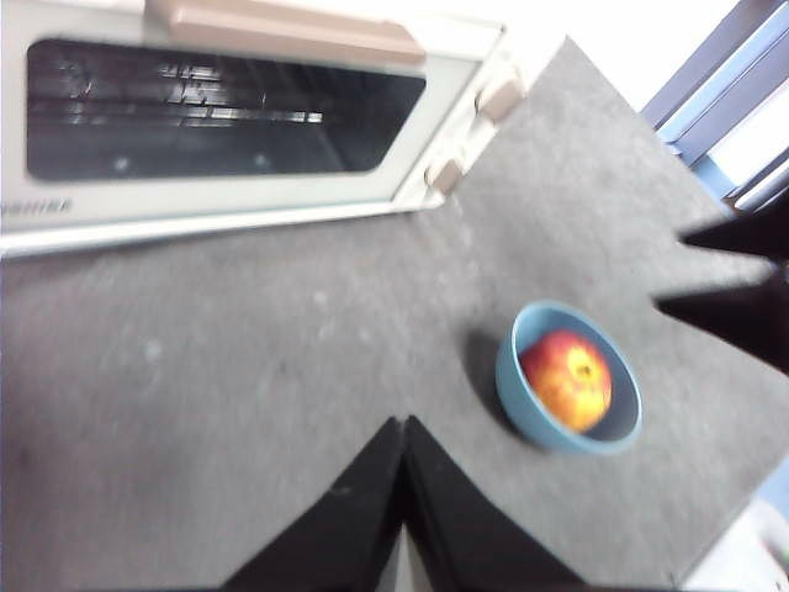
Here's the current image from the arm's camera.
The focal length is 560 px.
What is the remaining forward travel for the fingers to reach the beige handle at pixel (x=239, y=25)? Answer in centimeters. 14.8 cm ahead.
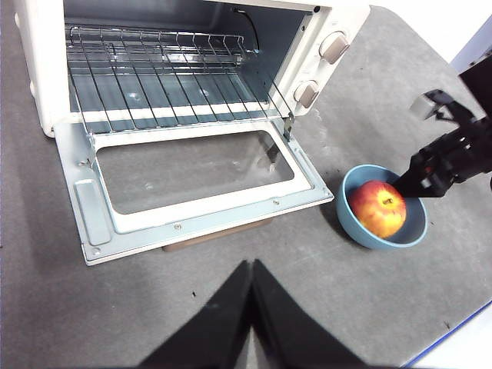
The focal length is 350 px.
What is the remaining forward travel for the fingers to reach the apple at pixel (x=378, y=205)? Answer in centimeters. 29.7 cm ahead.
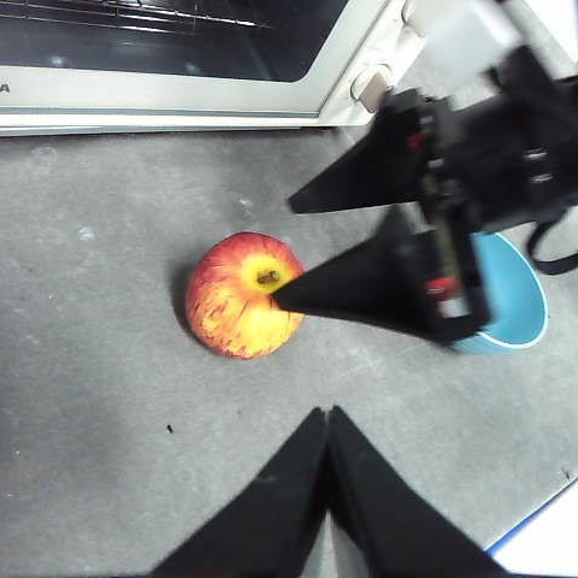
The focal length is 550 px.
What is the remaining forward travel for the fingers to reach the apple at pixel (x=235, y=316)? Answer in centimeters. 18.2 cm ahead.
